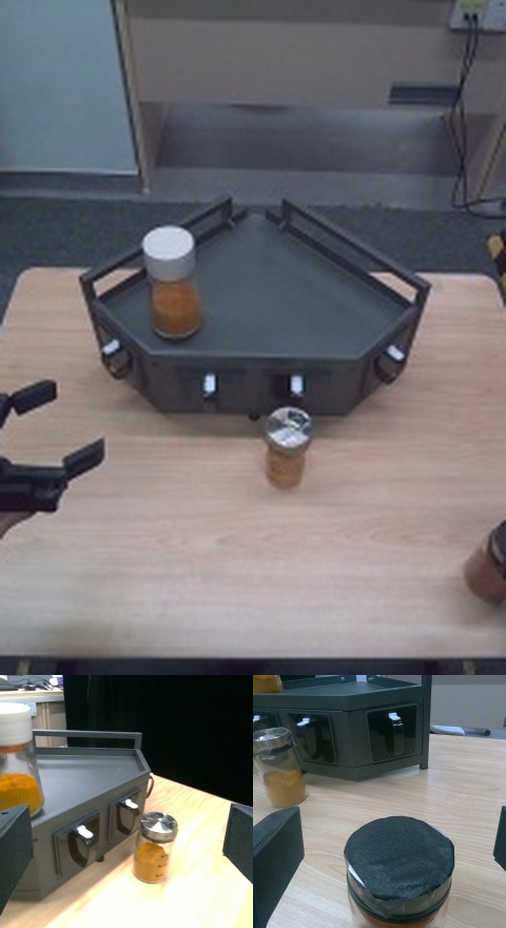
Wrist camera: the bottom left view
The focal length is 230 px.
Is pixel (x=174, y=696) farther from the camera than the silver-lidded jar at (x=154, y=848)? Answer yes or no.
yes
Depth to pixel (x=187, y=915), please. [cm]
29.3 cm
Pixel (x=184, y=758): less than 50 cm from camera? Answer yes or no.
no
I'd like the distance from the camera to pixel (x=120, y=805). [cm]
33.3 cm
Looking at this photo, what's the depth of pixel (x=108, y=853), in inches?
14.9 in
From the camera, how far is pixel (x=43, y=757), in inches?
19.1 in
